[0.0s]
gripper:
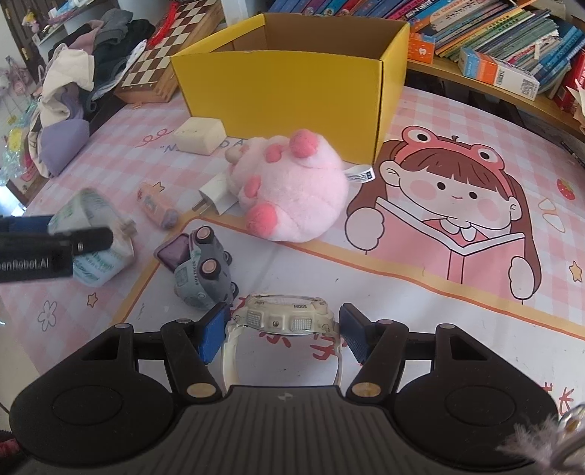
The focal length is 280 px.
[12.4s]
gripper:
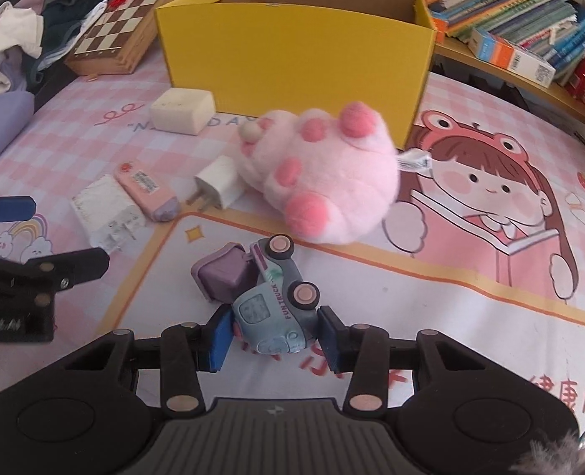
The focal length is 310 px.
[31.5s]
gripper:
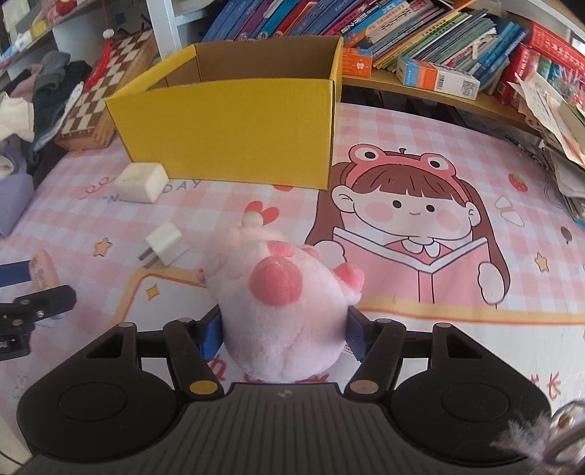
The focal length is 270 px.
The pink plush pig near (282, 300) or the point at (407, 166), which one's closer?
pink plush pig near (282, 300)
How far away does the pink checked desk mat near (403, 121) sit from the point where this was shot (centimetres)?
35.7
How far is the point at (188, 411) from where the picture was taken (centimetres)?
4.7
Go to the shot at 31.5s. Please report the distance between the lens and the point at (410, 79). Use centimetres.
34.5
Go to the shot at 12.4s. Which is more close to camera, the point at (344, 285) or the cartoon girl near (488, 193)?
point at (344, 285)
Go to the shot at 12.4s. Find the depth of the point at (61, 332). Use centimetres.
16.2
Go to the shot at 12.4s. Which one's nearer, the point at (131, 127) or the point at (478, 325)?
point at (478, 325)
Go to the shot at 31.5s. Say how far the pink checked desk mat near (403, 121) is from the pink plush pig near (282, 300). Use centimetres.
38.0
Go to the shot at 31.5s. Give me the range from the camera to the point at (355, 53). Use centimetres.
35.3
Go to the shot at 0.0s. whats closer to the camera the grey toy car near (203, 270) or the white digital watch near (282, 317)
white digital watch
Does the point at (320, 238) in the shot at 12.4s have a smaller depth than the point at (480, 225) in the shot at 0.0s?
yes
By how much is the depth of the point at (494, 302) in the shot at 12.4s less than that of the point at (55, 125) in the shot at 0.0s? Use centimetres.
17.5
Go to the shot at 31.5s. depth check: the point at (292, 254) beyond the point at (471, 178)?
no
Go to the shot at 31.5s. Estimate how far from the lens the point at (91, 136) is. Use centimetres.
34.0
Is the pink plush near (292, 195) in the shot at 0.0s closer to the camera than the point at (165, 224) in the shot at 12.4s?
yes
